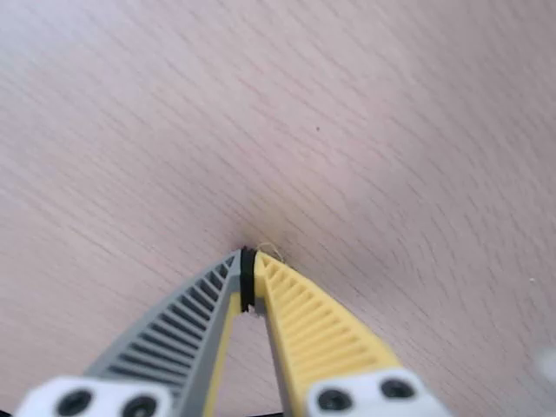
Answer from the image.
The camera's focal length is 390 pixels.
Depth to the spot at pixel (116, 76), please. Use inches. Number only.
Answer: 3.5
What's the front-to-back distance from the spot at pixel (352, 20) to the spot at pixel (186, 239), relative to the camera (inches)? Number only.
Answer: 1.2
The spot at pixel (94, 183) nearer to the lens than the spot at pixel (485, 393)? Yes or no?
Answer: Yes.
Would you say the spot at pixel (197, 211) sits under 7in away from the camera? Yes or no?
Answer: Yes.
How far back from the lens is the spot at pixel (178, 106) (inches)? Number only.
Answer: 3.7
